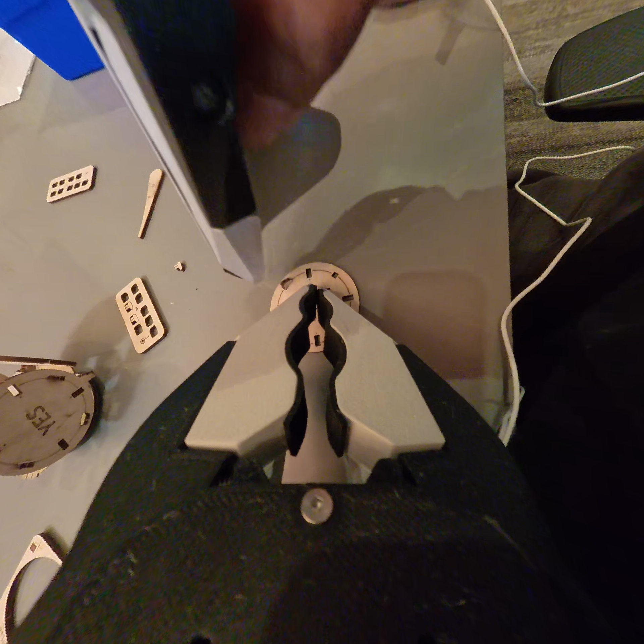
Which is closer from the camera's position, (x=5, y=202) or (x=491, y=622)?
(x=491, y=622)

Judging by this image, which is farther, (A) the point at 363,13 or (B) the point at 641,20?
(B) the point at 641,20

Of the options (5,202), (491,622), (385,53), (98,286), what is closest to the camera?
(491,622)

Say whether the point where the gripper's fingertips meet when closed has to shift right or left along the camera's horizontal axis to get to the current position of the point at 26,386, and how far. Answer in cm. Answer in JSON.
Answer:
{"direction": "left", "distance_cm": 15.3}

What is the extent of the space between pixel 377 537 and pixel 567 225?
17.8 cm

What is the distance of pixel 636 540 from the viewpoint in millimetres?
84

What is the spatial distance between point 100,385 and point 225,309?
10.5cm

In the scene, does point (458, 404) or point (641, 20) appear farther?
point (641, 20)

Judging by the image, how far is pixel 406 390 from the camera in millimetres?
79

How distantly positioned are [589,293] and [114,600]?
0.581ft

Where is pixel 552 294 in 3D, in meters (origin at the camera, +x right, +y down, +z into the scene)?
(0.109, -0.013, 0.128)

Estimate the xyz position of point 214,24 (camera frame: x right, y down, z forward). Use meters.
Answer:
(-0.016, -0.044, 0.040)

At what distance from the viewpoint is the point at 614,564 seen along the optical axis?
88mm

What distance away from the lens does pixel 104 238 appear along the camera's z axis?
219 millimetres

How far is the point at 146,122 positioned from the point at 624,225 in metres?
0.19

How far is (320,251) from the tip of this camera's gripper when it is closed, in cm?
3.0

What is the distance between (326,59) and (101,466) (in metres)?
0.24

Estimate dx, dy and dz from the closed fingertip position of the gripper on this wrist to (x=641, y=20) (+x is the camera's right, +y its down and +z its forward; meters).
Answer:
(0.220, -0.193, 0.034)

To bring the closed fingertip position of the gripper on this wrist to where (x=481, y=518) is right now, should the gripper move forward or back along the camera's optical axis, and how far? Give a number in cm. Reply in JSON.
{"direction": "back", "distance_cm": 10.1}

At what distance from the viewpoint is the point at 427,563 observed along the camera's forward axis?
1.70 inches

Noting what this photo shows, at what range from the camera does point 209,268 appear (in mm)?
184

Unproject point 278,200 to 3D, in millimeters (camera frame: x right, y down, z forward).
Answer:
(-16, -44, 98)

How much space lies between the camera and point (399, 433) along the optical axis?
67 mm

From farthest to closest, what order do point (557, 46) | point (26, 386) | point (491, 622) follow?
point (557, 46), point (26, 386), point (491, 622)

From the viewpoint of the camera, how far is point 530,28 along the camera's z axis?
0.92 m

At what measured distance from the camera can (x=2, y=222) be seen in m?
0.27
